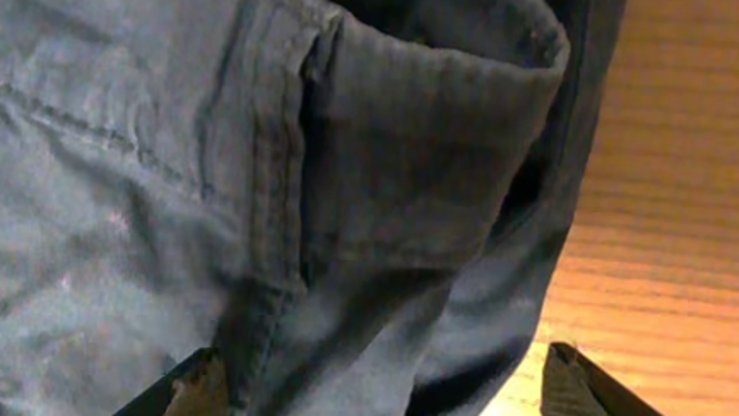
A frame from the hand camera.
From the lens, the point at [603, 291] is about 12.9 cm away.
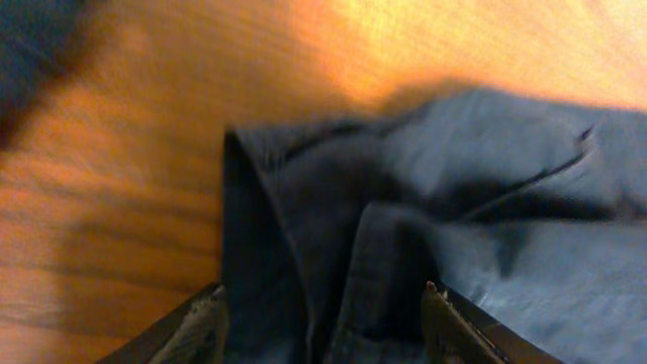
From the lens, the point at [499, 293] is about 15.2 cm away.
